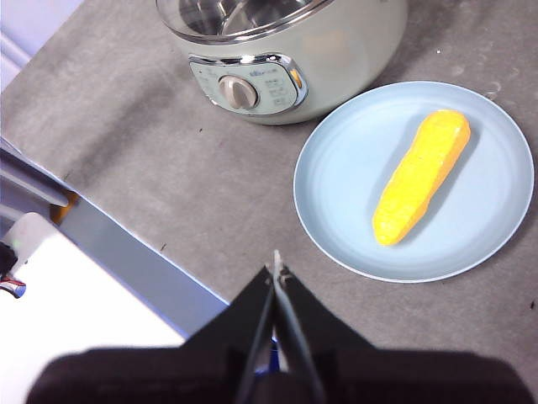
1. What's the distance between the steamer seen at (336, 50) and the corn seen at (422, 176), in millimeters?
134 millimeters
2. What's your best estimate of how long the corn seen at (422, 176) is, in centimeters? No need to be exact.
13 centimeters
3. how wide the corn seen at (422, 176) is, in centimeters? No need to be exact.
4 centimeters
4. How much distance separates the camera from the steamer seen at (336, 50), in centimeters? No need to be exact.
34 centimeters
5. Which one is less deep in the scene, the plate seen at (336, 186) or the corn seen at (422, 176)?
the corn
